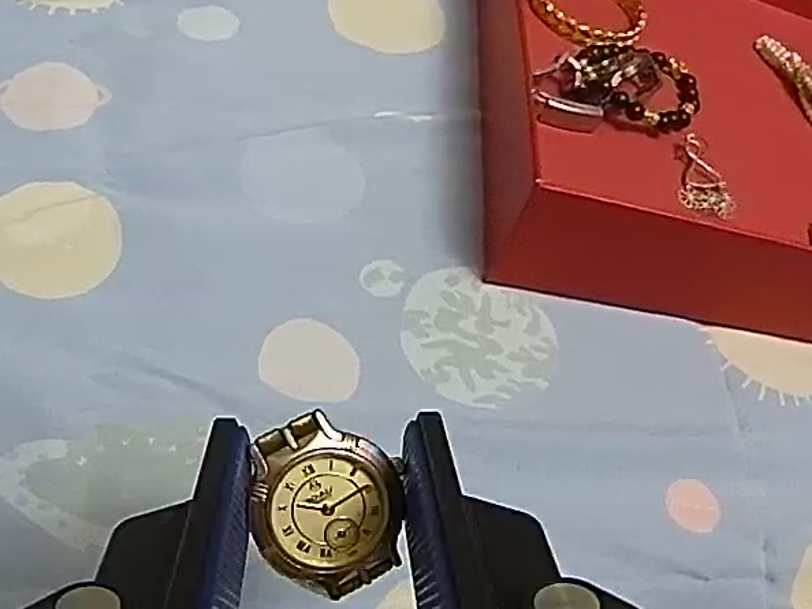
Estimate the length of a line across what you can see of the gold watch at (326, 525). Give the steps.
Physical size ≈ 2.7 cm
Edges: (326, 416), (326, 597)
Size in the image = 597 - 416 = 181 px
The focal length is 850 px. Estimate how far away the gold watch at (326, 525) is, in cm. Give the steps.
Distance from the camera = focal length * physical size / size in the image = 850 * 2.7 / 181 = 12.7 cm
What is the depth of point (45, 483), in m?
0.207
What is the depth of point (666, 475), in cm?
24.1
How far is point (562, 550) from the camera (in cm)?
22.1
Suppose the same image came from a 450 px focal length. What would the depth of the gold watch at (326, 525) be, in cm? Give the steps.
Distance from the camera = focal length * physical size / size in the image = 450 * 2.7 / 181 = 6.7 cm
